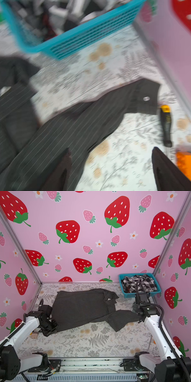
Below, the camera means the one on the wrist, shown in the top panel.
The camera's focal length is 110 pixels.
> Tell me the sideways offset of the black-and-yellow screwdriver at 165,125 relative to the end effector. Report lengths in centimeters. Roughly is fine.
14 cm right.
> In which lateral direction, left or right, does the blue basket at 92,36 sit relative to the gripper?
Left, I think.
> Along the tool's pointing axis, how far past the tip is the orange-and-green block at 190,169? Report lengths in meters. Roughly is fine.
Something like 0.08 m.
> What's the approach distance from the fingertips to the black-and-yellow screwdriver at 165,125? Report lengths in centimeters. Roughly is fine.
14 cm along the approach axis.
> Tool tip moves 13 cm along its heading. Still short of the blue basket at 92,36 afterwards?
Yes.
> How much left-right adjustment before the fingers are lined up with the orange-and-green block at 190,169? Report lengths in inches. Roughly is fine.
Approximately 7 in right.
